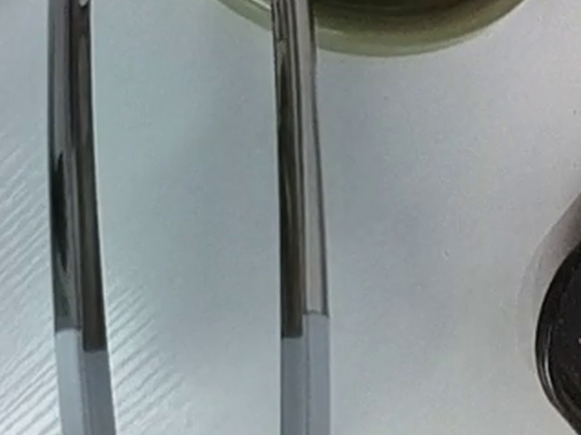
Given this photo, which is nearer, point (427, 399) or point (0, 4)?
point (0, 4)

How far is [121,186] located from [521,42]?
15.5cm

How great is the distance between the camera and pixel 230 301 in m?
0.210

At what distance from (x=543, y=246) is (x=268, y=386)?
0.114 m

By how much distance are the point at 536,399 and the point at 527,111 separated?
110mm

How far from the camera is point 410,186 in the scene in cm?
21.6

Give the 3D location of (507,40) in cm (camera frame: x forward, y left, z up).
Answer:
(21.9, -8.2, 6.5)

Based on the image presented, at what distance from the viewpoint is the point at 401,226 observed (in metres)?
0.217

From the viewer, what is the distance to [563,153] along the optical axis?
0.225 meters

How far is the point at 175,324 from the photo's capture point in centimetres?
20.8

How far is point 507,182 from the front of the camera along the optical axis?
0.222 metres

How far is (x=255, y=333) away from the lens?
212 millimetres

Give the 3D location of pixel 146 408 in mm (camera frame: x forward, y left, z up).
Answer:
(208, 49, -67)

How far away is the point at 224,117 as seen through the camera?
8.13 inches

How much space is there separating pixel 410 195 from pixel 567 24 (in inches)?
3.75

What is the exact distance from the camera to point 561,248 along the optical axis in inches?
8.91

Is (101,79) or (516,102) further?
(516,102)

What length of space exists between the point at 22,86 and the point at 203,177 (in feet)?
0.230

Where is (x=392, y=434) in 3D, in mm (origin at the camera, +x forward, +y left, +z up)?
(221, -39, -79)

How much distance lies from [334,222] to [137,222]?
0.066 meters
